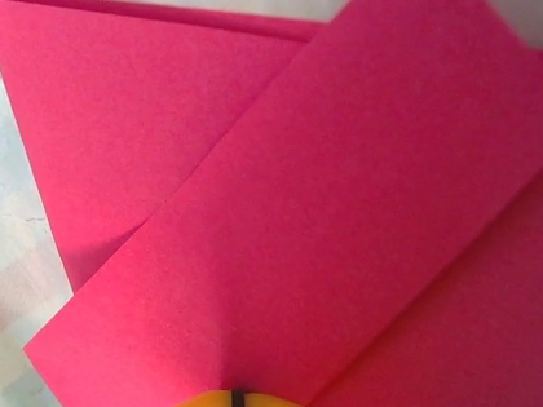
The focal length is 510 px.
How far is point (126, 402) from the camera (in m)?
0.101
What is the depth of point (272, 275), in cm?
6.6
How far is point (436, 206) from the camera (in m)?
0.049
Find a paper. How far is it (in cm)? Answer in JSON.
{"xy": [404, 127], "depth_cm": 4.7}
